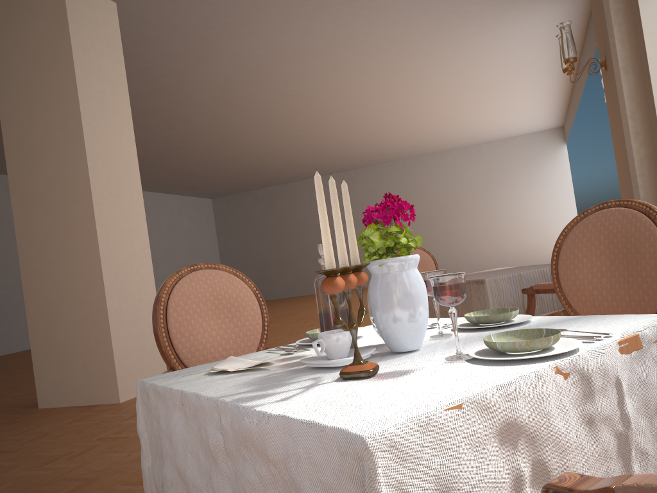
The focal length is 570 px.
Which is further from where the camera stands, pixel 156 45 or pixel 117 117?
pixel 156 45

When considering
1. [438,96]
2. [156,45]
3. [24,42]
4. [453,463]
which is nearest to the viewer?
[453,463]

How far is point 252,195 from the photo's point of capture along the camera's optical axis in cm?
2057

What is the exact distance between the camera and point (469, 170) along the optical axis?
17.9m

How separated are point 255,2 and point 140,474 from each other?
5.50 m

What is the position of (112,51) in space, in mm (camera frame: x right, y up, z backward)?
(-1984, 1853, -5228)

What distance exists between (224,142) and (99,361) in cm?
884

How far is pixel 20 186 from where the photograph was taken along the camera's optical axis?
4984 mm

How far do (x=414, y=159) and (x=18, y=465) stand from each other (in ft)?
54.1

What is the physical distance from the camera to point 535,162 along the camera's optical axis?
1724 centimetres

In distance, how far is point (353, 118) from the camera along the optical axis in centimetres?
1245

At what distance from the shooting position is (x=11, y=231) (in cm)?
1290

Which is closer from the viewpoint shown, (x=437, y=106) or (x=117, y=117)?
(x=117, y=117)

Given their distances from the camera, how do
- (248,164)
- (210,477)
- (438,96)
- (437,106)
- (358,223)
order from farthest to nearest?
1. (358,223)
2. (248,164)
3. (437,106)
4. (438,96)
5. (210,477)

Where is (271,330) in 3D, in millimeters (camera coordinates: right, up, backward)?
(-903, -1217, -8943)

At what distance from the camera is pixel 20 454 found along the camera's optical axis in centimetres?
346

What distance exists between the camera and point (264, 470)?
77 centimetres

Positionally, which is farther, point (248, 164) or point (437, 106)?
point (248, 164)

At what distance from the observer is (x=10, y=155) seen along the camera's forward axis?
501 cm

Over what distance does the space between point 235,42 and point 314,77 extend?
213cm

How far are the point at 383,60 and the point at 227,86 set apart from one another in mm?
2560

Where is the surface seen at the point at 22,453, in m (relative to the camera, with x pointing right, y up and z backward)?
(-1.88, -1.22, -3.48)

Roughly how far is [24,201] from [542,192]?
15306 millimetres
